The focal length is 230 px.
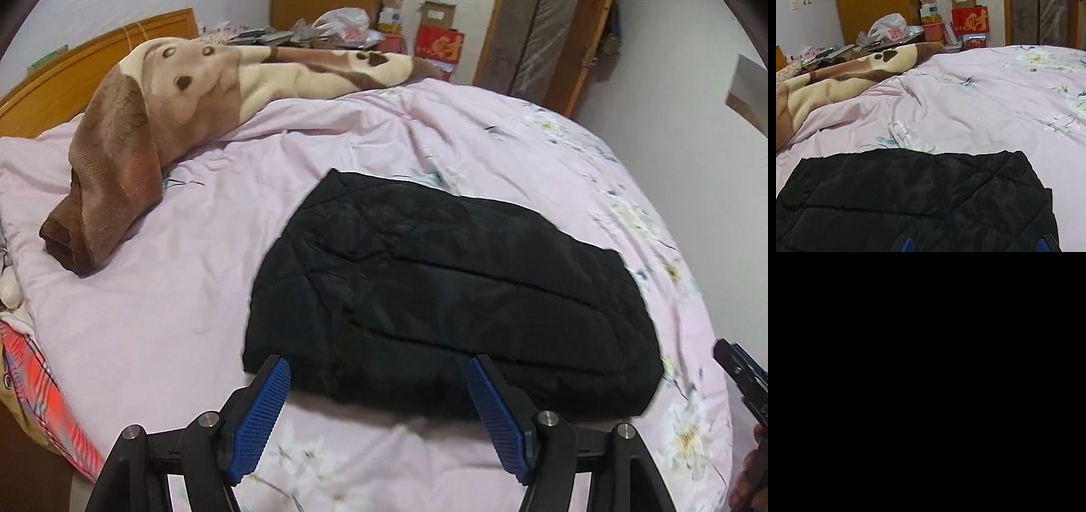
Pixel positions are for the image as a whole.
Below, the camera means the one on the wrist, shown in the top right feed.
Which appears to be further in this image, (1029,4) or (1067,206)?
(1029,4)

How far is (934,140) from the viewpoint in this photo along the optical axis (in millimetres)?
574

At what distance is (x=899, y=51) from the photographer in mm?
1119

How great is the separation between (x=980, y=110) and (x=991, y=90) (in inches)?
5.43

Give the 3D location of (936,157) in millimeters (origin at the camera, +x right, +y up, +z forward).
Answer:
(8, -48, 356)

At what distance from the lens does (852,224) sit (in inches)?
10.81

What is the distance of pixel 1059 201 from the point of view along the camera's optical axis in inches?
13.56

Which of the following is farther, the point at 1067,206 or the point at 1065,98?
the point at 1065,98

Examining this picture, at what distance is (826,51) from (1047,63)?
1.604 metres

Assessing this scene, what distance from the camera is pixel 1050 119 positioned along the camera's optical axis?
1.775ft

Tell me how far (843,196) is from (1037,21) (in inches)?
123.50

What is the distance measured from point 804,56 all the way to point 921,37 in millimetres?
1195

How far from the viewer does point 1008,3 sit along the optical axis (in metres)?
2.398

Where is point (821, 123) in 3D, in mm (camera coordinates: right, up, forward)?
(-394, 28, 780)

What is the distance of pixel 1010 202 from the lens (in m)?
0.259

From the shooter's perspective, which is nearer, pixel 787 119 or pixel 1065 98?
pixel 1065 98

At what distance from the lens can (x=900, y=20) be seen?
190.0 centimetres

